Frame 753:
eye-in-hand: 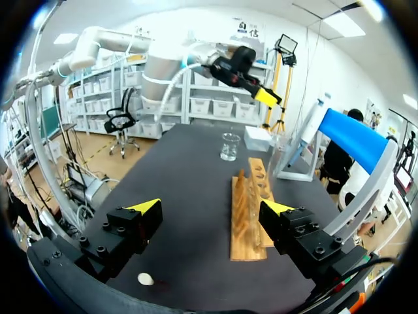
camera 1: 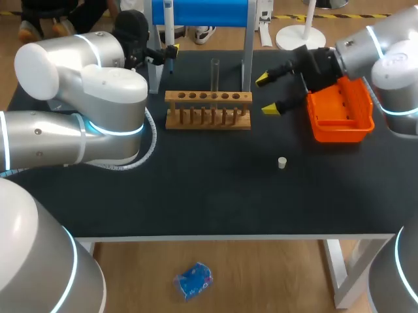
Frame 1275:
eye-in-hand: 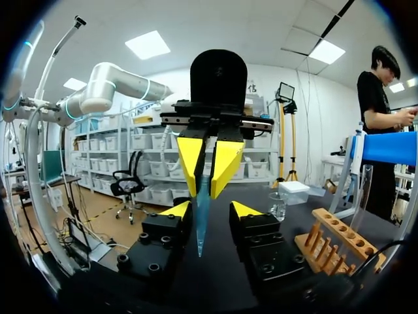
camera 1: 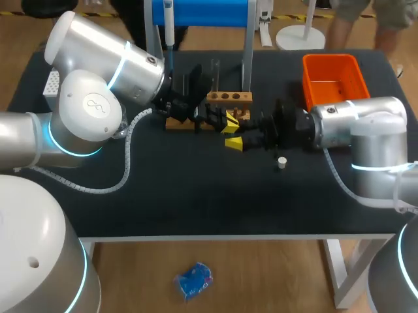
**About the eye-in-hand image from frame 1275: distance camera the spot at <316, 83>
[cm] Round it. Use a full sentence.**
The camera is separated from the spot at <316, 83> by 209 cm.

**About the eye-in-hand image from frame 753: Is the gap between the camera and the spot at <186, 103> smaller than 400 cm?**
yes

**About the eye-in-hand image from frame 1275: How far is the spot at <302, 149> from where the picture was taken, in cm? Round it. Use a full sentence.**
Looking through the camera, the spot at <302, 149> is about 216 cm away.

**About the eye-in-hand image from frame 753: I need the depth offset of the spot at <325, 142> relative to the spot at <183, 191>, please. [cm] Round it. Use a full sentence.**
Compared with the spot at <183, 191>, the spot at <325, 142> is farther from the lens by 182 cm.

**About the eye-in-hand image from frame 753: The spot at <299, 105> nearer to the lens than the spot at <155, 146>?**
no

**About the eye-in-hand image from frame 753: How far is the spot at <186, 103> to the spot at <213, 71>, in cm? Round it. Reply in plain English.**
Straight-line distance, the spot at <186, 103> to the spot at <213, 71>: 165 cm.

